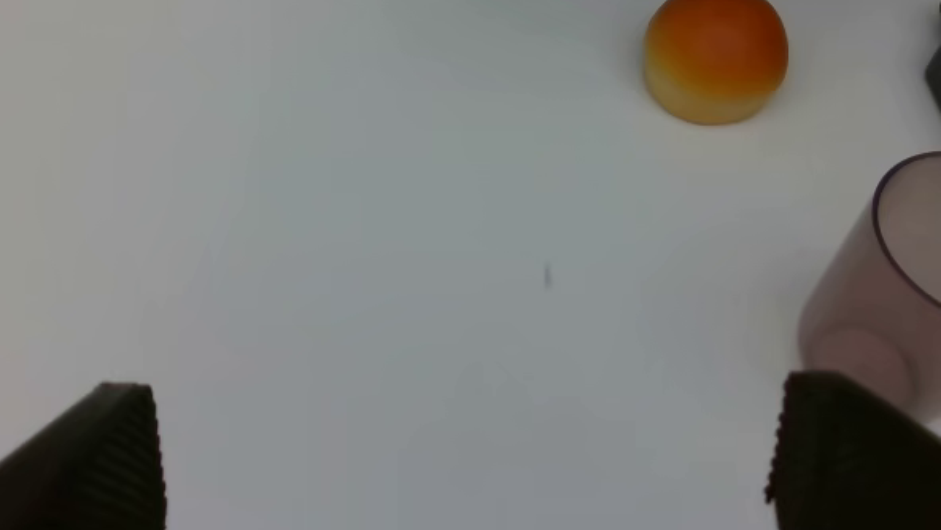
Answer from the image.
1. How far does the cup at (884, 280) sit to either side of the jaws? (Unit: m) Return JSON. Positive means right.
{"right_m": 0.139}
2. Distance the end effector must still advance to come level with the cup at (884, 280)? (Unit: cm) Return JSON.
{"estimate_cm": 16.9}
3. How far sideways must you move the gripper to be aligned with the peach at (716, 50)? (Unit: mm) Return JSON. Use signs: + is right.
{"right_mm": 124}
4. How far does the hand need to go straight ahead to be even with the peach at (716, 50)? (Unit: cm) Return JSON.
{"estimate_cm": 32.4}
